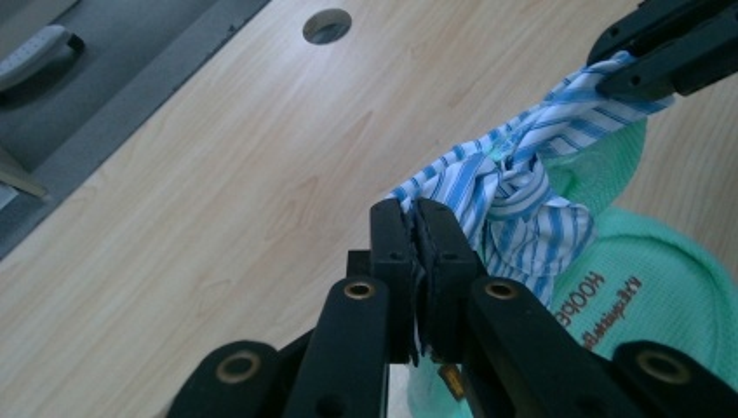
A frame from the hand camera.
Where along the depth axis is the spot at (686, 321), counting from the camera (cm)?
Approximately 20.1 cm
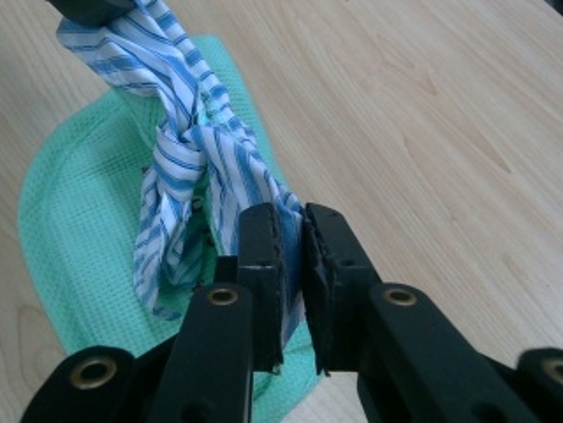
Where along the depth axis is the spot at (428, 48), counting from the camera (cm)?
Approximately 29.3 cm
